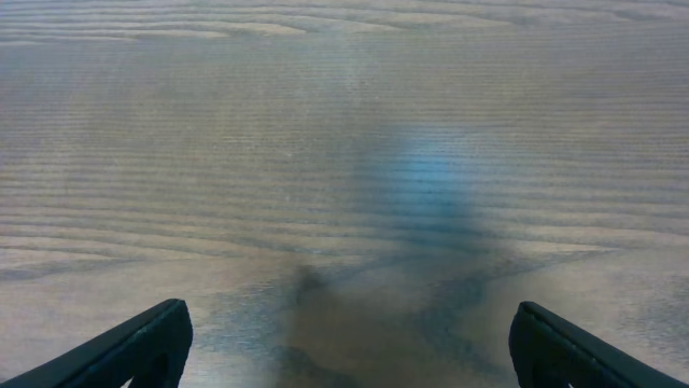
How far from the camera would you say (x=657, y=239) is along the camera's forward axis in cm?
18.3

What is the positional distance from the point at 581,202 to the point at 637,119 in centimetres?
7.9

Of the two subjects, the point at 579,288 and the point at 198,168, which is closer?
the point at 579,288

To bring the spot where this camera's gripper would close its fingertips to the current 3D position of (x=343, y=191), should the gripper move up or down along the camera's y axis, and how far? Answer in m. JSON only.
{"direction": "up", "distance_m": 0.036}

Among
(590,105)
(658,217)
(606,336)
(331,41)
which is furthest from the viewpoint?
(331,41)

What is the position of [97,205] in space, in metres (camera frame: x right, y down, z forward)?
(-0.149, 0.006, 0.207)

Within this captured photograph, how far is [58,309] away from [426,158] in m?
0.22

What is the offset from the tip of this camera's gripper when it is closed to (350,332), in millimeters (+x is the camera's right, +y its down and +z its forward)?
(3, 33, 73)

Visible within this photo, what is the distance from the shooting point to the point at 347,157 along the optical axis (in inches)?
8.48

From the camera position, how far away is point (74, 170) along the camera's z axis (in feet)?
0.72

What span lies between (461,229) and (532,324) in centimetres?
10.8

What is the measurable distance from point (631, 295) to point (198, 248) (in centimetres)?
22.4

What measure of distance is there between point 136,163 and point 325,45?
15.6 centimetres

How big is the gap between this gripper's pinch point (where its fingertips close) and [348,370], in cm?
8.0

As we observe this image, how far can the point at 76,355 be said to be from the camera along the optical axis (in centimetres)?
6.4

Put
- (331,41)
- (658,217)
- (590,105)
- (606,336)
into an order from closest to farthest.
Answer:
(606,336)
(658,217)
(590,105)
(331,41)

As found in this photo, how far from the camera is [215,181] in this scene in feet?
0.69

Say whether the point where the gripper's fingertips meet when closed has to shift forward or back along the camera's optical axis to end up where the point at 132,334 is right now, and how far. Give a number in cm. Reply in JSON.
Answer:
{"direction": "back", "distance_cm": 2.3}

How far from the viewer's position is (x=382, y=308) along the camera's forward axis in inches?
6.79

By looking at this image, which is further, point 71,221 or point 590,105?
point 590,105

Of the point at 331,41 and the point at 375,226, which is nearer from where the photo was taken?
the point at 375,226

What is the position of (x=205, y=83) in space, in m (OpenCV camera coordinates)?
(-0.102, -0.080, 0.251)

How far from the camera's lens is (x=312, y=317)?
6.77 inches

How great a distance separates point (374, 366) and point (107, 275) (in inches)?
5.83

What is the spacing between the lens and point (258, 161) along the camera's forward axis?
217 millimetres

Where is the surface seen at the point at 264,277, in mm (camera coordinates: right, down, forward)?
(-43, 43, 182)

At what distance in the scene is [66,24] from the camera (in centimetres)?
29.1
